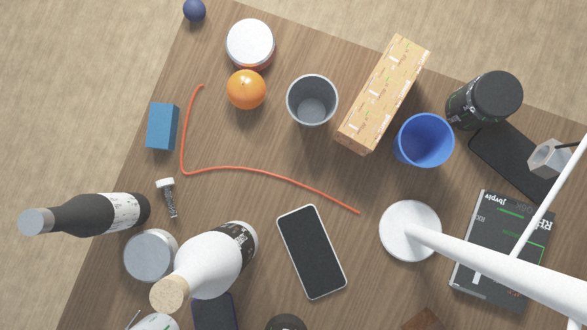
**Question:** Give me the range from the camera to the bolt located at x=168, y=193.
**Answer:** 0.599 meters

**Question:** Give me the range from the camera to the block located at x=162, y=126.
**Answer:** 0.595 meters

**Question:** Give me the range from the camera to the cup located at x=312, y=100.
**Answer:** 0.613 meters

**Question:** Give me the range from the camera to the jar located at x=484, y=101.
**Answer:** 0.498 meters

